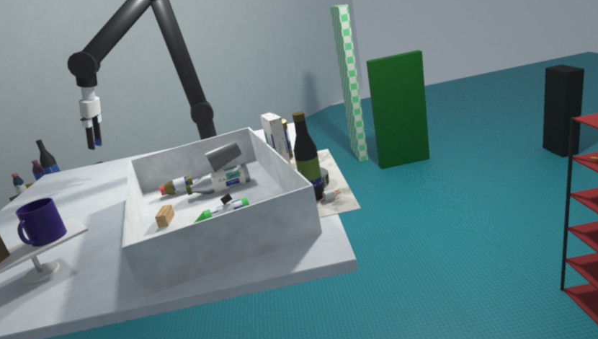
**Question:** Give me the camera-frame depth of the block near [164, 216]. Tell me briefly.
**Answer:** 110.5 cm.

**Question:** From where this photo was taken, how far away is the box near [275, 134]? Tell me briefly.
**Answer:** That's 126.2 cm.

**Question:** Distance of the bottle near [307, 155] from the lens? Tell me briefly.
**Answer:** I'd estimate 104.8 cm.

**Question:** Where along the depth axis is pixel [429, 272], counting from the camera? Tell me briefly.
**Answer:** Somewhere near 219.2 cm.

